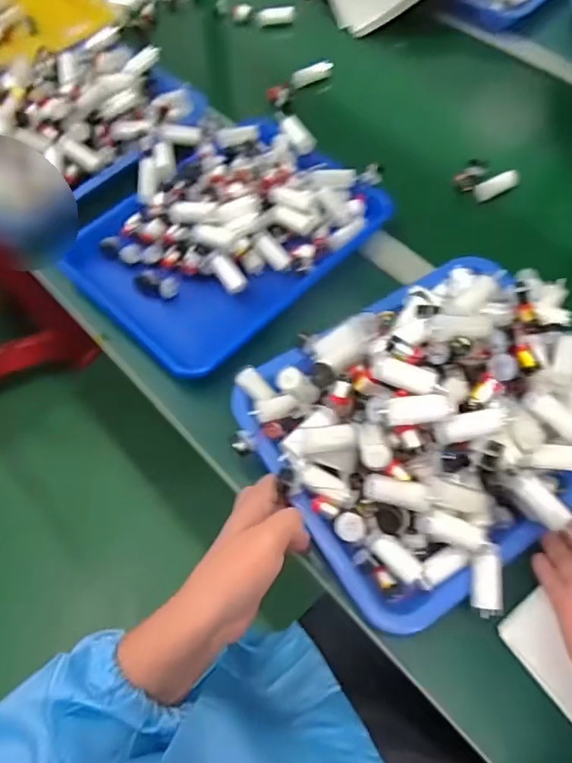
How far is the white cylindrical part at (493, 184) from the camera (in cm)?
67.7
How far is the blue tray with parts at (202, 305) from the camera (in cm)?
62.5
